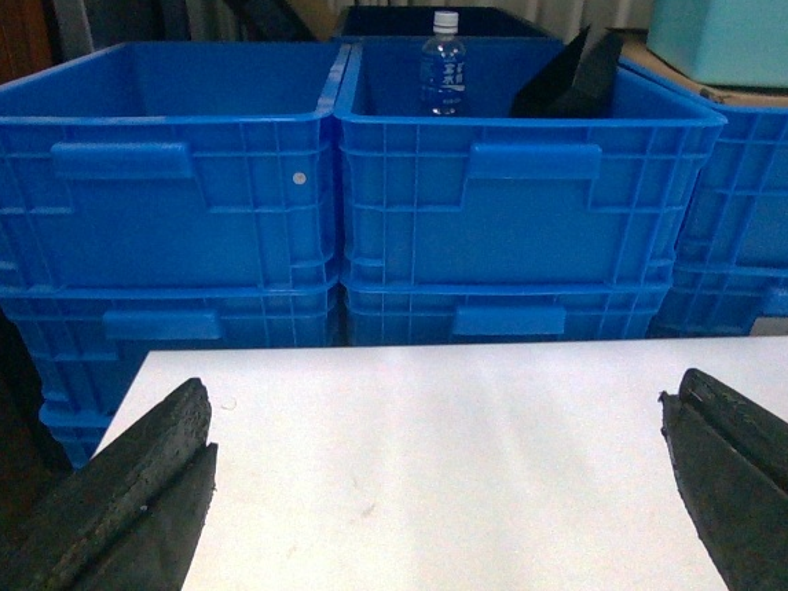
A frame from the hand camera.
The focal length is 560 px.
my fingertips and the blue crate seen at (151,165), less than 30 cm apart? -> No
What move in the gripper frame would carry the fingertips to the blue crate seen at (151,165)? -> Left by 19.0 cm, down by 7.3 cm, forward by 33.1 cm
